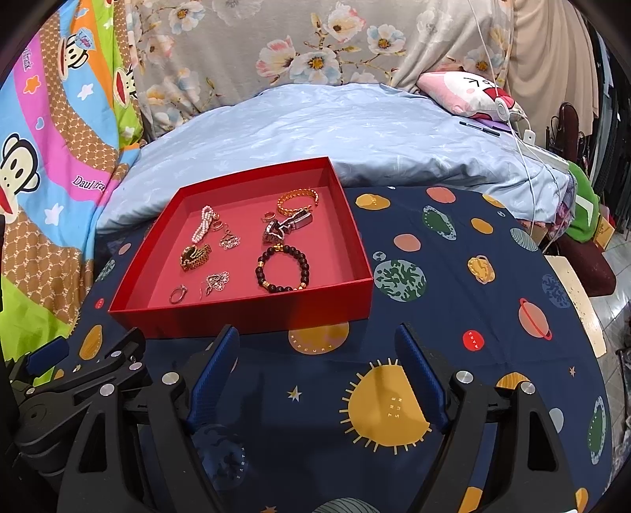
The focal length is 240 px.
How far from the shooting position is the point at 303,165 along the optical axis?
0.332 metres

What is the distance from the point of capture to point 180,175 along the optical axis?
402 millimetres

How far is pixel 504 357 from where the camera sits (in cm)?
14.8

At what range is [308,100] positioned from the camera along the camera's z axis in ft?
2.545

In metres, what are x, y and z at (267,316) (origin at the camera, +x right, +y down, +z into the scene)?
(-0.036, 0.038, 0.178)

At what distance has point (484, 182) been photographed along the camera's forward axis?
355 mm

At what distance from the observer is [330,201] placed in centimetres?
32.7

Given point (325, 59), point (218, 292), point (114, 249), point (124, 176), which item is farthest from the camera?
point (325, 59)

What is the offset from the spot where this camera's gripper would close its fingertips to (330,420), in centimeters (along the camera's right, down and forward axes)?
(0.8, 6.8, 1.2)

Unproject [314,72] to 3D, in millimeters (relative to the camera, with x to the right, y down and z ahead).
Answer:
(-8, -831, 811)

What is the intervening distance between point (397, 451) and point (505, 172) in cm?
49.4

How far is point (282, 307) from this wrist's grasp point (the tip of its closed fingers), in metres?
0.050

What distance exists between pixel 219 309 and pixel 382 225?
0.204m

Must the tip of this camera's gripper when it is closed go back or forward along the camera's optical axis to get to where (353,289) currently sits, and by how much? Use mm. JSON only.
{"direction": "forward", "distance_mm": 36}

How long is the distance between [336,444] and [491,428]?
115 millimetres

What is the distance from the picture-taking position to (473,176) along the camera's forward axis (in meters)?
0.350

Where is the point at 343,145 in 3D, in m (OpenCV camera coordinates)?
(0.047, -0.215, 0.401)

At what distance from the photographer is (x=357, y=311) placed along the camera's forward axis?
0.608 ft

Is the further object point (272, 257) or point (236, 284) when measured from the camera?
point (272, 257)

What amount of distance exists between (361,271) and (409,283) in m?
0.054

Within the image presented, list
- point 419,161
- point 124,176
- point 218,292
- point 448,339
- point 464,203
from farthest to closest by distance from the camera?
point 124,176 > point 419,161 > point 464,203 > point 218,292 > point 448,339

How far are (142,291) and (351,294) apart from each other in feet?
0.741

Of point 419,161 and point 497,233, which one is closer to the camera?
point 497,233

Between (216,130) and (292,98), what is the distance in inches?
14.15

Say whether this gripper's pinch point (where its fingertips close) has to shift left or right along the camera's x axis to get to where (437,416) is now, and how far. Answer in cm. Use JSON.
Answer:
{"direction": "right", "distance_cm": 3.7}

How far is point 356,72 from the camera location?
812mm

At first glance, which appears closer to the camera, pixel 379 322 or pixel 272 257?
pixel 379 322
